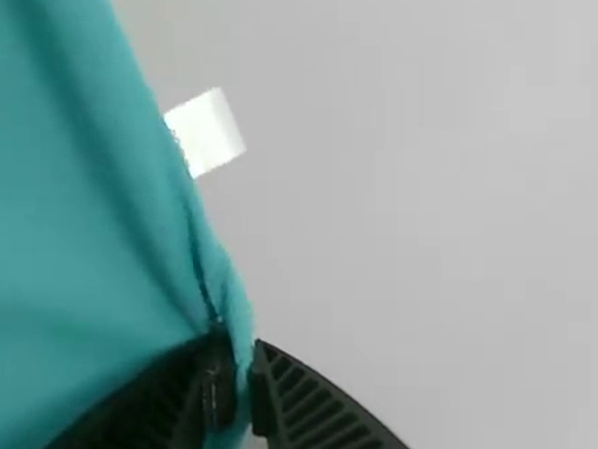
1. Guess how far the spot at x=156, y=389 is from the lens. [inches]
4.2 inches
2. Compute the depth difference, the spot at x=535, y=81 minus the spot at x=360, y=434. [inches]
6.3 inches
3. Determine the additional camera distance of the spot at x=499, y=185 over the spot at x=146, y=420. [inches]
6.7 inches
